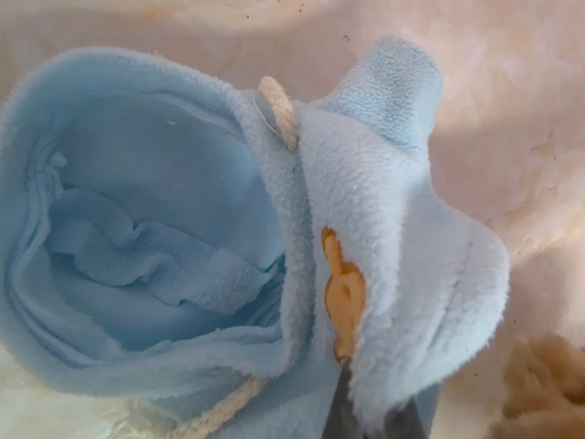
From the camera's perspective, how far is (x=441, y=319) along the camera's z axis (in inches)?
2.99

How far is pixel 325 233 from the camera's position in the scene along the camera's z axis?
94 millimetres

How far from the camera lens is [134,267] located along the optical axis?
0.495 ft

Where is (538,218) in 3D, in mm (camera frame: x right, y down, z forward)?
(161, 0, 226)

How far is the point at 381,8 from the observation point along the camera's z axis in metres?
0.185

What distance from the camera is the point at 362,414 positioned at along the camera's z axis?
7.4 centimetres

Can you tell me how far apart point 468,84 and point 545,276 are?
0.424ft

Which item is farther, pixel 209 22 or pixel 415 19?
pixel 415 19

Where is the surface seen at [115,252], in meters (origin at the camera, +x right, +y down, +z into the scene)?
(-0.059, 0.009, 0.150)

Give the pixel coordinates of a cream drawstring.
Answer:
(279,119)

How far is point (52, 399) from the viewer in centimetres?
16.5

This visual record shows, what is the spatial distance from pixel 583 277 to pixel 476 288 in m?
0.233

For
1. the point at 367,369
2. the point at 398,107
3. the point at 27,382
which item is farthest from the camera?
the point at 27,382

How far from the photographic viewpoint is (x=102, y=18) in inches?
6.11

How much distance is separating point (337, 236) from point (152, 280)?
0.086 meters

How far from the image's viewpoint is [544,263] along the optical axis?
23.0 centimetres

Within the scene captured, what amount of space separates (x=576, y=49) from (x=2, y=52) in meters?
0.316
